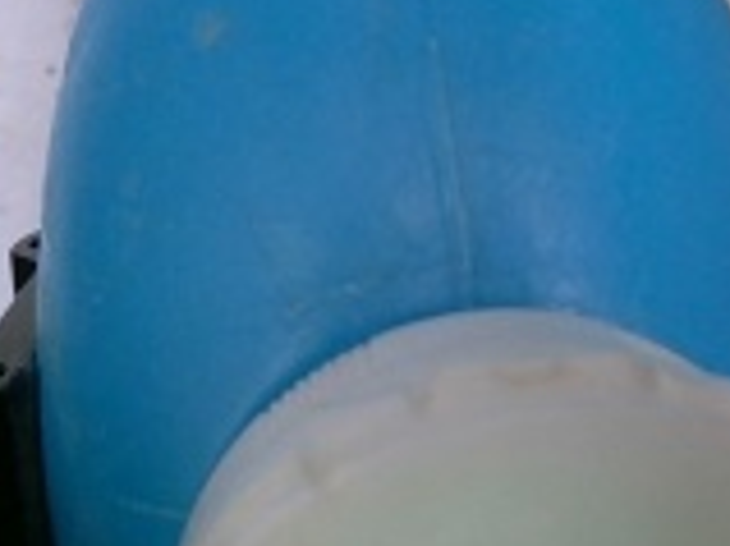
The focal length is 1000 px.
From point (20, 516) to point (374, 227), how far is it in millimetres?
43

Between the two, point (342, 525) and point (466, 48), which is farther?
point (466, 48)

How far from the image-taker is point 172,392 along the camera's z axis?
0.084m

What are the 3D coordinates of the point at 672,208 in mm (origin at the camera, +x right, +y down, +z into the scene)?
(26, -6, 88)

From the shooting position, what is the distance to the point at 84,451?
0.088m

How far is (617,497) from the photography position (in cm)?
6.4

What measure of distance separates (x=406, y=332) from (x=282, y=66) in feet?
0.092

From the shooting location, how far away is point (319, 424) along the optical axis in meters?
0.068

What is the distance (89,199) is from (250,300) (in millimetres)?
21

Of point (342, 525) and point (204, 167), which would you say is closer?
point (342, 525)

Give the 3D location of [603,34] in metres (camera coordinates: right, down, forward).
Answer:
(0.021, -0.022, 0.091)

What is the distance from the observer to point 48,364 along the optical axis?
93 mm

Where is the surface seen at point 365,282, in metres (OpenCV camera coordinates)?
(0.000, 0.001, 0.082)

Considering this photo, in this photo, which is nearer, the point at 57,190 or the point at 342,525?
the point at 342,525

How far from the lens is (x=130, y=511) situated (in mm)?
85

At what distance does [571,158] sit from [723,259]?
16 mm

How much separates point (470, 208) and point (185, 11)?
0.034 m

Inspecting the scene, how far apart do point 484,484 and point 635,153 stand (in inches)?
1.48

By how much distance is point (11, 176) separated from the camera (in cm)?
33.4

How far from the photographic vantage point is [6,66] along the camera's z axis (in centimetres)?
32.7

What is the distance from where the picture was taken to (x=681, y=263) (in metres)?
0.087
